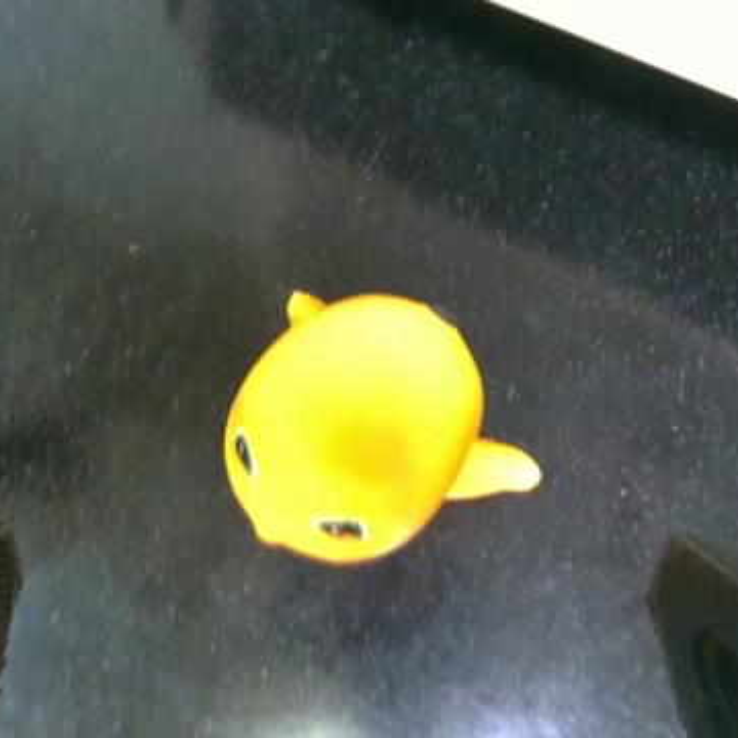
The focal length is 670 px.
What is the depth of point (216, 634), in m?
0.269
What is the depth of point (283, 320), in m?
0.303
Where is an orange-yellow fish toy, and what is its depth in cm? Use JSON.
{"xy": [353, 441], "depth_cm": 14.8}
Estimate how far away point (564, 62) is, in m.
0.320
